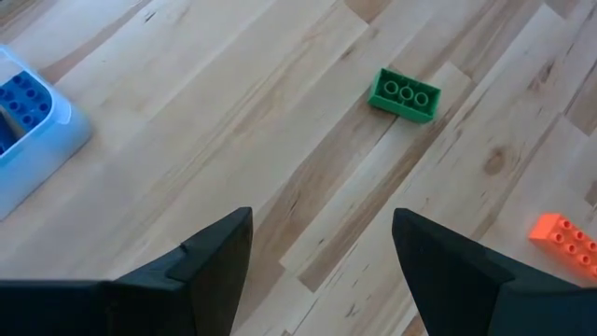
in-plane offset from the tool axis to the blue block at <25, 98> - left: 24.6 cm, then up: 2.6 cm
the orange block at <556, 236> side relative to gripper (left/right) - right
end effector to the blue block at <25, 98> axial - 16.4 cm
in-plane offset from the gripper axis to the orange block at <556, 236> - right: 24.1 cm, then down: 10.6 cm
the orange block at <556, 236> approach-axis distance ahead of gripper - 15.8 cm
